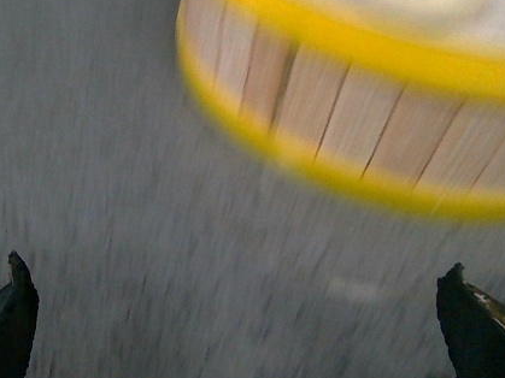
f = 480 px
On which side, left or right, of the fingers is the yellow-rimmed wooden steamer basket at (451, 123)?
Right

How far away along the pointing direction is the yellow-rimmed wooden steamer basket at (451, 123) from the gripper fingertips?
5.7 centimetres

